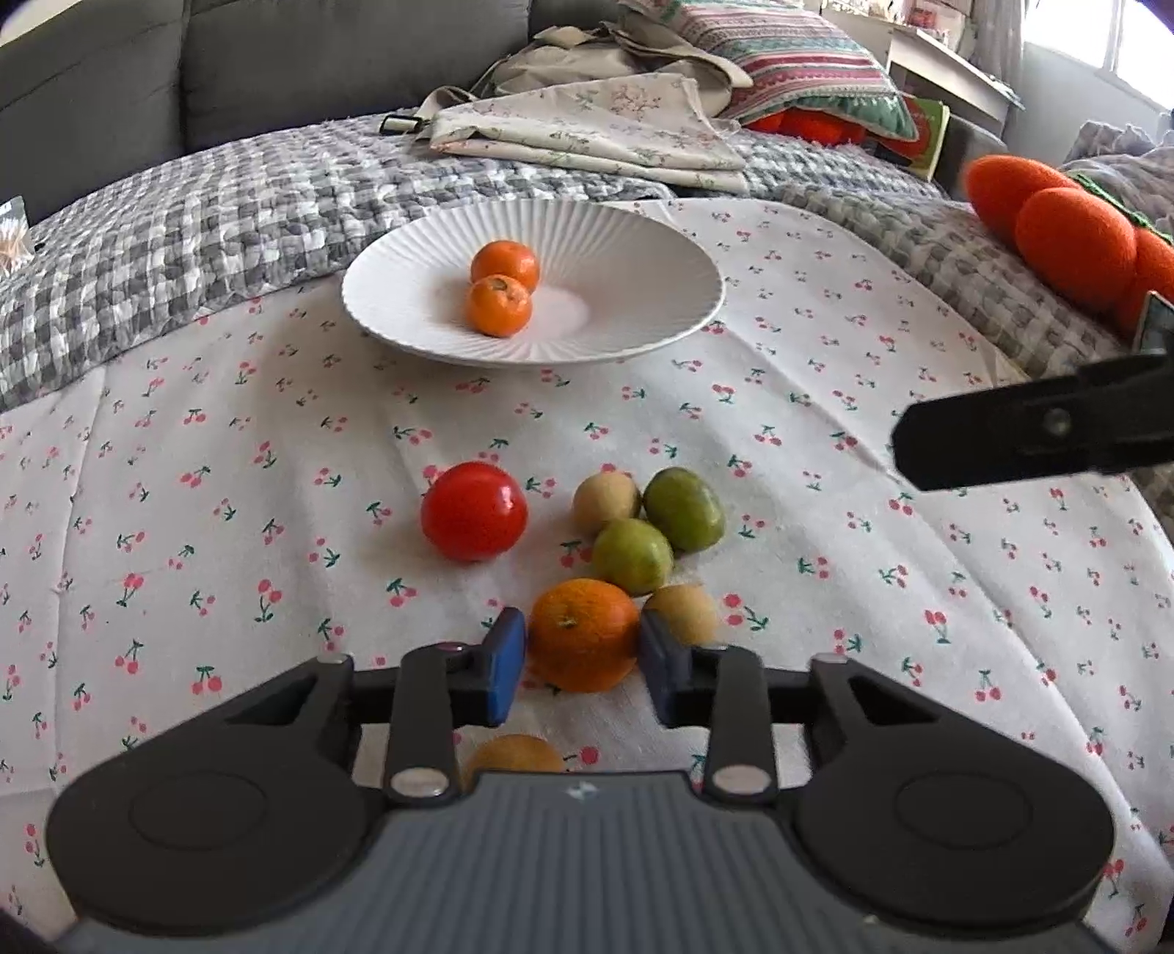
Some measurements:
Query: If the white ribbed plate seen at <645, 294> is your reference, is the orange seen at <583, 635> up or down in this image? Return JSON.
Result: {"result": "down"}
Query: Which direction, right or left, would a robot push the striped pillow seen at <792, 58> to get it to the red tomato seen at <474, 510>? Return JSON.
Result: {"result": "left"}
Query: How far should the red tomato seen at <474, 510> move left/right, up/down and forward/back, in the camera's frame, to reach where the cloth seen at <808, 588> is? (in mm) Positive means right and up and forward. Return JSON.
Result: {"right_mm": 128, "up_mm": -32, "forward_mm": 10}
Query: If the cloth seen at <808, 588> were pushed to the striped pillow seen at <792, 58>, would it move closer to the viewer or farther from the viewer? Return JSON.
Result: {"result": "farther"}
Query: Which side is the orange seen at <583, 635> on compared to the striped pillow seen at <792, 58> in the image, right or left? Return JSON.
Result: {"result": "left"}
